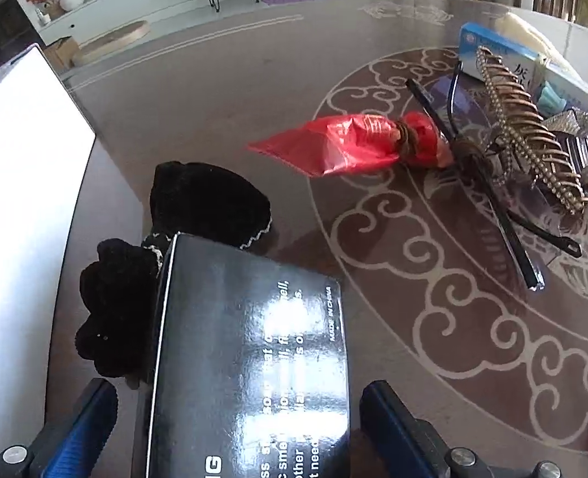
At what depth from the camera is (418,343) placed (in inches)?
5.11

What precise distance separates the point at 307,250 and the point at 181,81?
22.3 centimetres

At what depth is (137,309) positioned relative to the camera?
0.117 metres

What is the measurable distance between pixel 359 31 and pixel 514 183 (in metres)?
0.230

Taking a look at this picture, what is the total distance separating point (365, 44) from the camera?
28.5cm

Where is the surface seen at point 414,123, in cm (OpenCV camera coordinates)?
(6.3, -6.0, 16.5)

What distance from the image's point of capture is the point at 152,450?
60 mm

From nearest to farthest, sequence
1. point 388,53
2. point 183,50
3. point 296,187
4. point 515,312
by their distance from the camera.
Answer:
point 515,312 → point 296,187 → point 388,53 → point 183,50

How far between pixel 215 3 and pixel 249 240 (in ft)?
8.557

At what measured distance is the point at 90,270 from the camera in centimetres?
11.9

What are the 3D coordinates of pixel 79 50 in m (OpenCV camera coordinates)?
(-1.557, -1.568, 2.054)

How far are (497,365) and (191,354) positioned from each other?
0.120 m

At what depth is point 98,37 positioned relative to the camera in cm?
211.0

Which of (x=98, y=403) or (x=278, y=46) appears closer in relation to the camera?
(x=98, y=403)

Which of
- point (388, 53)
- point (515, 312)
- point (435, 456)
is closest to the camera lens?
point (435, 456)

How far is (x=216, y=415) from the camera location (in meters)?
0.071

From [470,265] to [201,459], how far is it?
0.137m

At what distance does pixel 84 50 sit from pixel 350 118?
2784mm

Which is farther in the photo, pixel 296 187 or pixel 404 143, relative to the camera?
pixel 296 187

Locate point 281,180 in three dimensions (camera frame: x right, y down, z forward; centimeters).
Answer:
(-0.7, -3.2, 19.0)

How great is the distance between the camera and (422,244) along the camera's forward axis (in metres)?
0.156

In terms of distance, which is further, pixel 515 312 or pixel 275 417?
pixel 515 312

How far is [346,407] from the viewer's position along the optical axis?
0.295 feet
